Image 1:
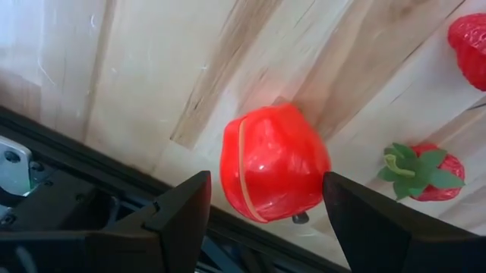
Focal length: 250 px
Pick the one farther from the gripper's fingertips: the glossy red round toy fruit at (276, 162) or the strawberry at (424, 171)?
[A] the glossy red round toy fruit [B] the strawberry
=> [B] the strawberry
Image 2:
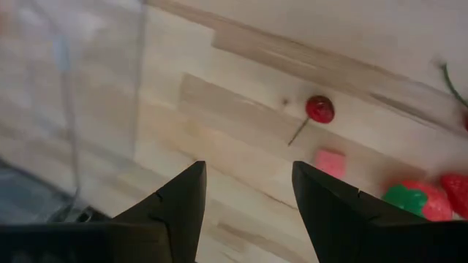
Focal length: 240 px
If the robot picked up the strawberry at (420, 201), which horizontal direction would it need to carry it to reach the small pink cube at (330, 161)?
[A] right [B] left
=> [B] left
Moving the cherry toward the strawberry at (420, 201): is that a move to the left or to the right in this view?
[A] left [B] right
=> [B] right
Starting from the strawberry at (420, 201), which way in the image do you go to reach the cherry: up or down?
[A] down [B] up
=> [B] up
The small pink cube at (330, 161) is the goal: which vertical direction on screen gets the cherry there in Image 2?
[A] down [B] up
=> [A] down
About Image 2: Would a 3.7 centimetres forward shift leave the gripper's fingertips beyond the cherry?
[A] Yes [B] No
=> [B] No
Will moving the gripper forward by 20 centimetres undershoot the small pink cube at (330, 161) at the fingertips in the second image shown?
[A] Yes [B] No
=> [B] No
